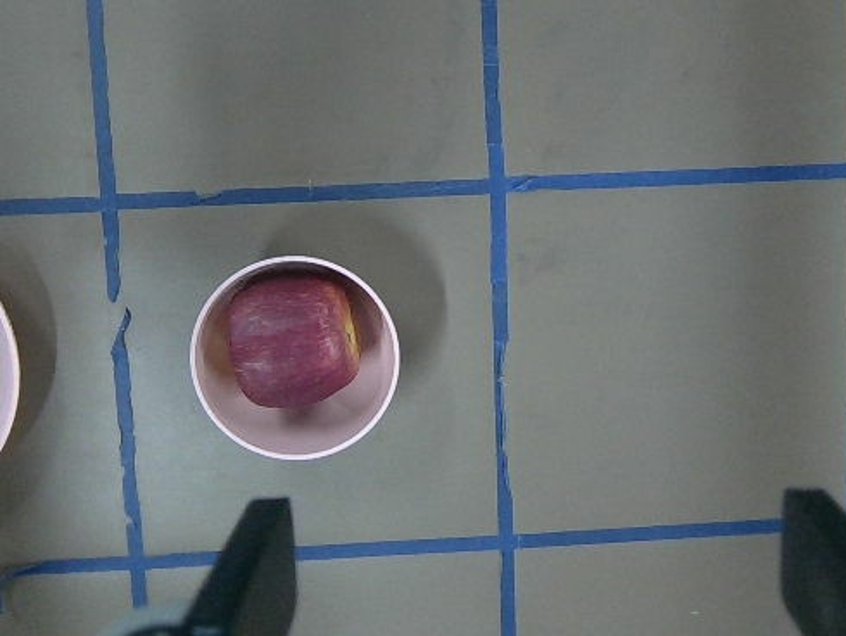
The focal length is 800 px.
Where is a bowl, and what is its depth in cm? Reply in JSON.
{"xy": [309, 432], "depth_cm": 48.4}
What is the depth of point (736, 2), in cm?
50.5
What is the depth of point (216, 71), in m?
0.496
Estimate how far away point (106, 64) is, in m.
0.493
